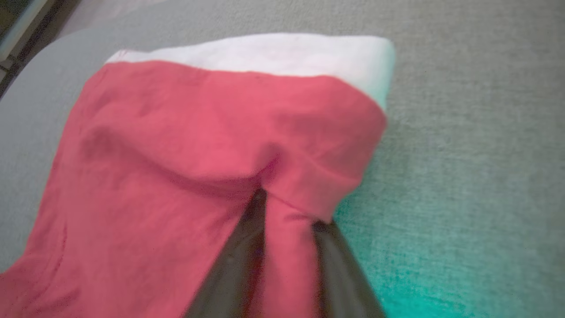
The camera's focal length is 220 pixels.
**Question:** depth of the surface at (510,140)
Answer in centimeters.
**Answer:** Its depth is about 8.0 centimeters.

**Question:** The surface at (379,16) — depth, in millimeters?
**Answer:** 128 millimeters, roughly.

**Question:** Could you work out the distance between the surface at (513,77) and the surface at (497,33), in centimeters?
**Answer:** About 2.7 centimeters.

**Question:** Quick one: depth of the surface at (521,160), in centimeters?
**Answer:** Maybe 7.8 centimeters.

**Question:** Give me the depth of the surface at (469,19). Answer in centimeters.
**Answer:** Looks like 10.5 centimeters.

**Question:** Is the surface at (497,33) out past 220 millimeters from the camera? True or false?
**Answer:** false

